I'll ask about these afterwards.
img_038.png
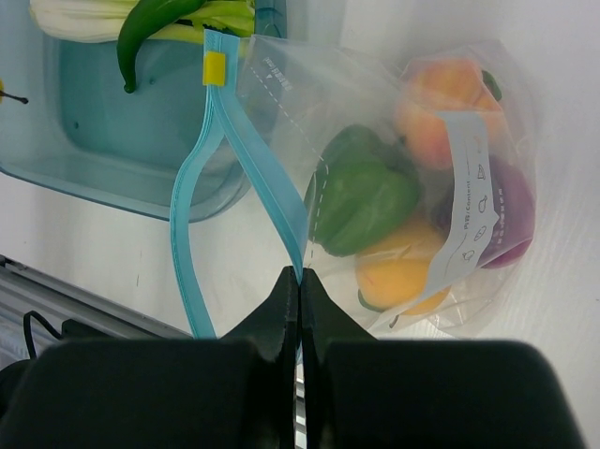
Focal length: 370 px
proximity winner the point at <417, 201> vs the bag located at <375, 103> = The point at <417, 201>.
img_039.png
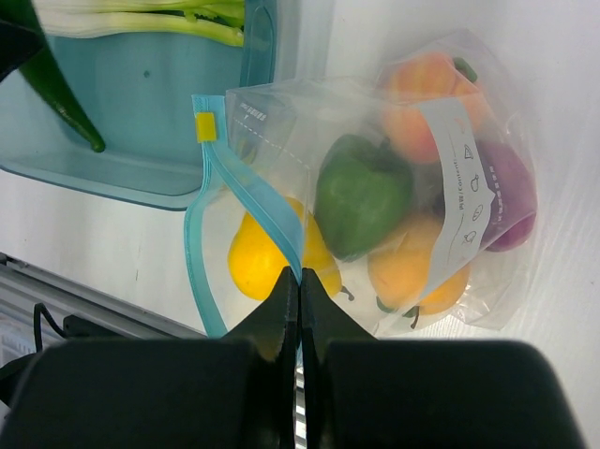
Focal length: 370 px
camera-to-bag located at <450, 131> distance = 0.22 m.
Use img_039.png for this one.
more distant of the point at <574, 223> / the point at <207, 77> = The point at <207, 77>.
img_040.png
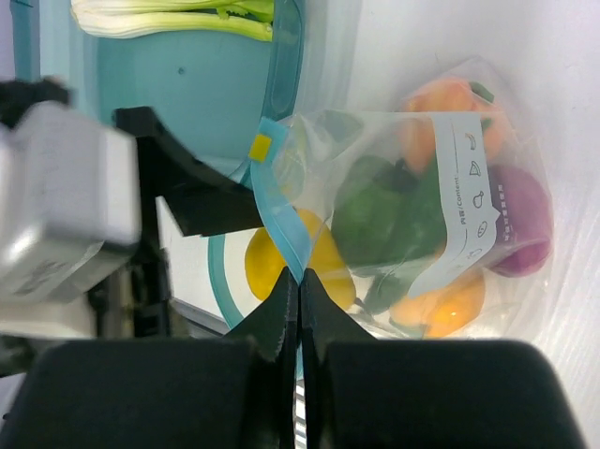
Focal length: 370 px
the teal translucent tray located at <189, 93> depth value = 0.42 m.
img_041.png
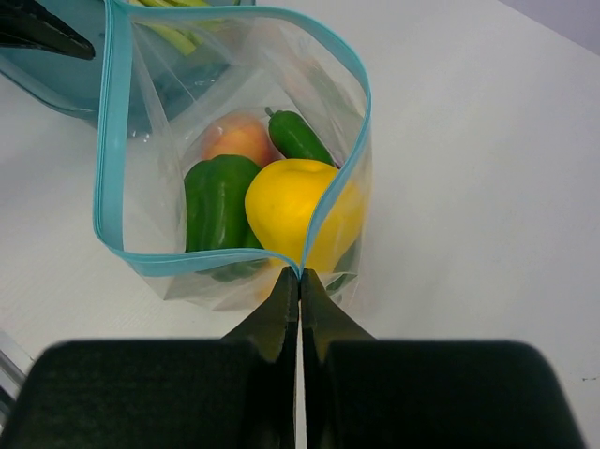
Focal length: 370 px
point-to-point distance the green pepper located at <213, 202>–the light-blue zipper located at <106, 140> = 0.08 m.
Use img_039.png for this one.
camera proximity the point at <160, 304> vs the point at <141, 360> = The point at <141, 360>.
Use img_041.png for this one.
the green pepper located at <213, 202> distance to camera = 0.25 m.
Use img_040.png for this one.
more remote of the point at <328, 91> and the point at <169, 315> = The point at <328, 91>.
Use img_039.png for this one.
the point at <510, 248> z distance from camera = 0.29 m.
